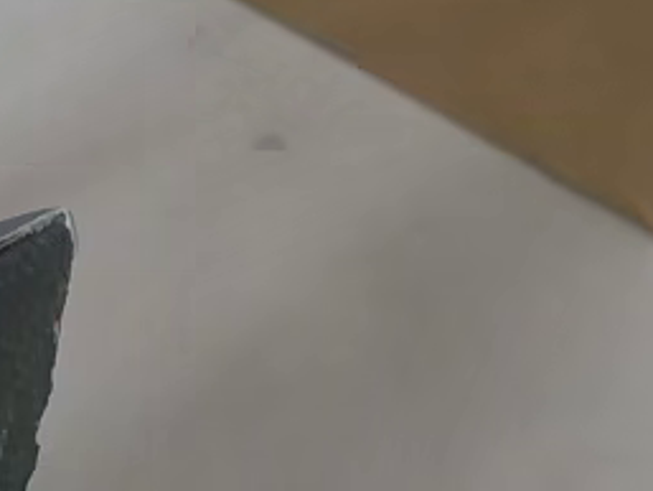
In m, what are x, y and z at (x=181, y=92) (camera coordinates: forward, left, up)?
(0.269, 0.039, 0.041)

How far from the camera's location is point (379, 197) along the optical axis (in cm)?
24.8

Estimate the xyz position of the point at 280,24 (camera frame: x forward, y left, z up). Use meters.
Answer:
(0.292, 0.013, 0.065)

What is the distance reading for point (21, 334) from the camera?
0.090 meters

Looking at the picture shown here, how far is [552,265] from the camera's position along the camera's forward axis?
0.776 ft

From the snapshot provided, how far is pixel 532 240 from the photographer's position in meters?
0.242

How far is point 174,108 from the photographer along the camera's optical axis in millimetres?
265

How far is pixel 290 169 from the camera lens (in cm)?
25.4

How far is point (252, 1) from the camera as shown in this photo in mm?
293

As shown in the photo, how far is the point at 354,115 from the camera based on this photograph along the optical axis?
26.7cm

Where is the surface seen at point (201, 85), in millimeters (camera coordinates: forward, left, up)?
(272, 34, 44)

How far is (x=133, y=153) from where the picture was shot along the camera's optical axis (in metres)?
0.254
